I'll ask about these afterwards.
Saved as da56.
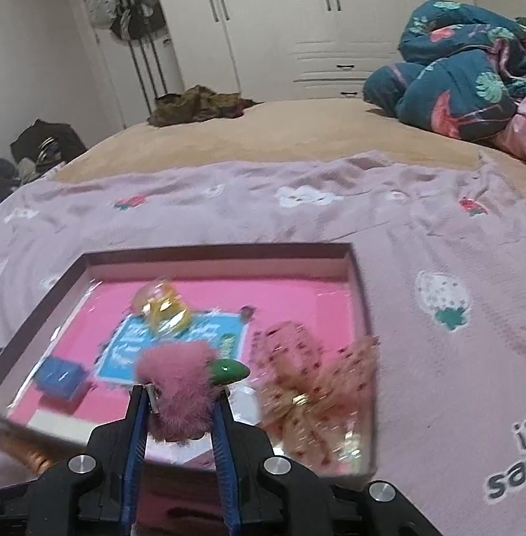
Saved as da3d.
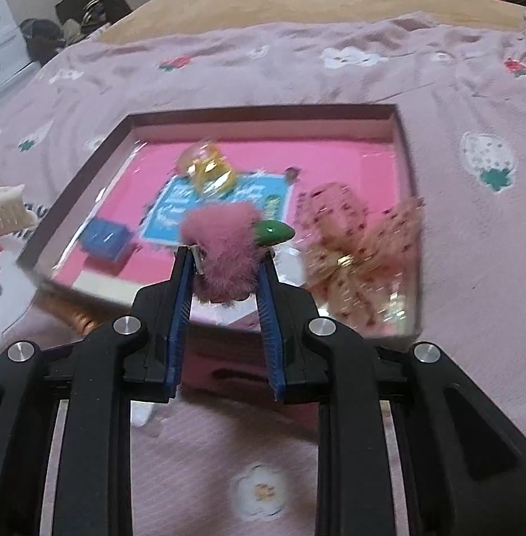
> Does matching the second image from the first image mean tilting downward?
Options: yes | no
yes
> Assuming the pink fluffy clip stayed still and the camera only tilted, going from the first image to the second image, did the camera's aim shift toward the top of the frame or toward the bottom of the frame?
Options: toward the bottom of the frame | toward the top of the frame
toward the bottom of the frame
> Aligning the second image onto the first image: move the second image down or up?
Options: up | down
down
